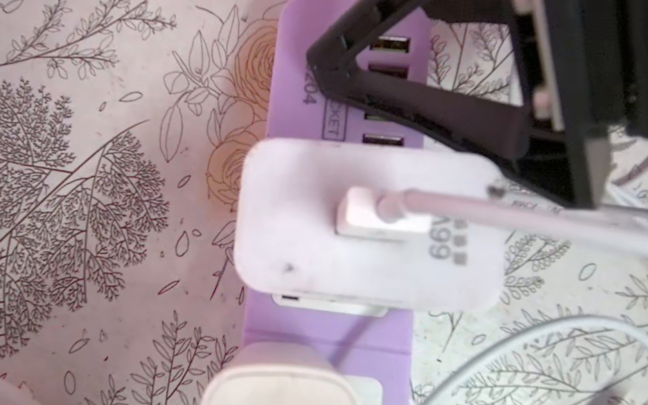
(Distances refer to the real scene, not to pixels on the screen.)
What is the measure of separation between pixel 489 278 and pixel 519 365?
96 millimetres

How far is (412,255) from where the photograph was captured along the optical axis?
0.298 feet

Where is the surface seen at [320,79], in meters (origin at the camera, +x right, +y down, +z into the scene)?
(-0.002, -0.032, 0.130)

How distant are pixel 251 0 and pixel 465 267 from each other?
135mm

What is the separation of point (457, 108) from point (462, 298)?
0.154ft

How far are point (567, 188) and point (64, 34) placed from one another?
17.4 cm

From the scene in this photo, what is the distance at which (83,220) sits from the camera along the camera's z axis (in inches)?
6.37

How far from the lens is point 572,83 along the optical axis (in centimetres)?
8.5

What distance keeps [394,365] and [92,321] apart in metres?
0.106

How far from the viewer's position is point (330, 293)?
0.090 meters

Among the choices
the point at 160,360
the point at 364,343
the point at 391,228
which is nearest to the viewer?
the point at 391,228

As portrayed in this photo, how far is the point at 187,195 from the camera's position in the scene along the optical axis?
16.7 centimetres

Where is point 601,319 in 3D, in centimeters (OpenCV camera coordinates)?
(9.7, 3.9, 17.4)

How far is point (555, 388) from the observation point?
0.563 ft

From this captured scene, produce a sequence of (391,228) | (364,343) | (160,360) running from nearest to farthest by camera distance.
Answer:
(391,228), (364,343), (160,360)

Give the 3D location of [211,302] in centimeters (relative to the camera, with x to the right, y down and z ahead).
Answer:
(-4.1, 3.4, 16.3)

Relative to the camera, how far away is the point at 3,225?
158 mm

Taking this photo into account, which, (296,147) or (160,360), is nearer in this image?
(296,147)

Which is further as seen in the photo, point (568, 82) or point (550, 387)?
point (550, 387)

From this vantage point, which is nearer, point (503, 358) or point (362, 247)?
point (362, 247)

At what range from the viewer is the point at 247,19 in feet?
0.587

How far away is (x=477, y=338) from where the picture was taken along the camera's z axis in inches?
6.72

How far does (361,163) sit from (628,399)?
0.147m
